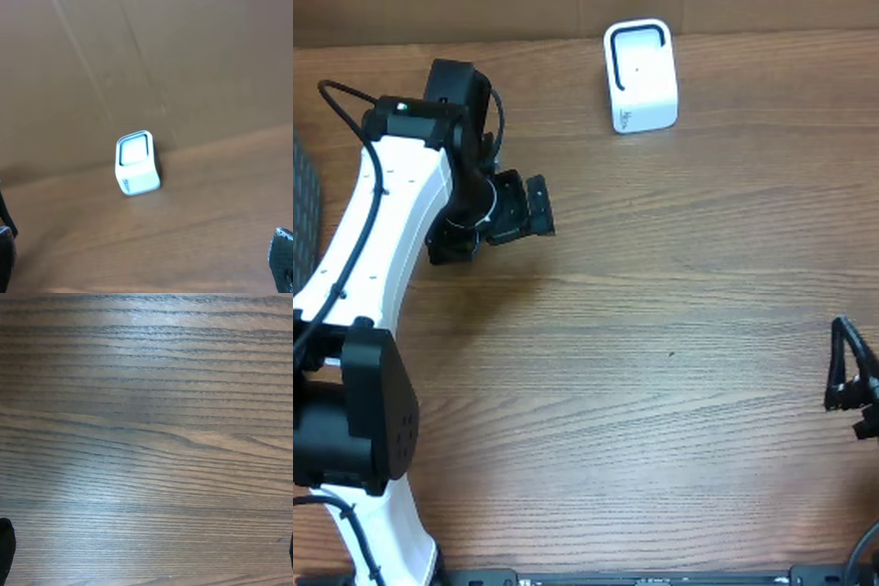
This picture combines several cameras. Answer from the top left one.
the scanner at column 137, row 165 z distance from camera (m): 0.562
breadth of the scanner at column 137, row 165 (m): 0.095
